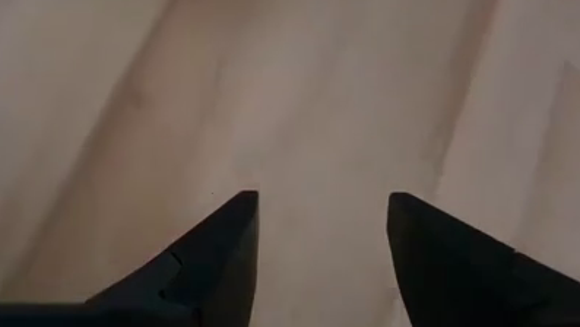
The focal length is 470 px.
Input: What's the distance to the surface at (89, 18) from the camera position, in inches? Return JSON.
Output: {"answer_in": 7.0}
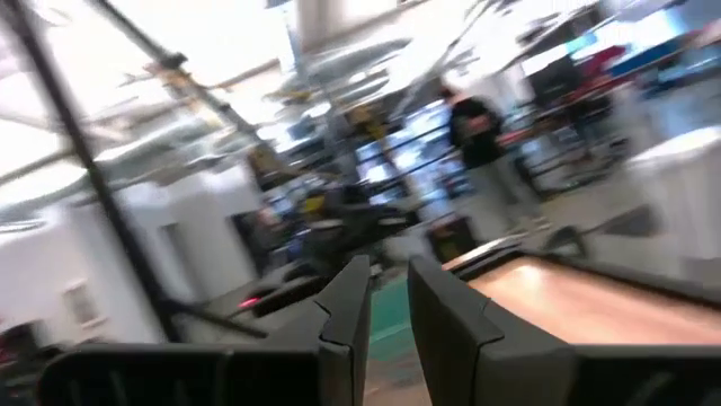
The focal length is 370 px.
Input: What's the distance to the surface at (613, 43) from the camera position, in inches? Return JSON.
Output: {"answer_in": 152.7}
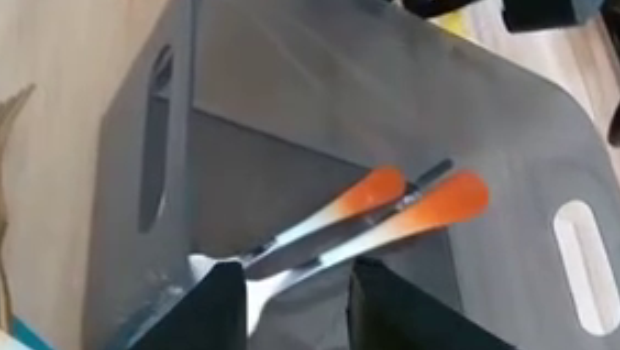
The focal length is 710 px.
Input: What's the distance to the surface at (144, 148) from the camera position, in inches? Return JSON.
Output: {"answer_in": 8.2}
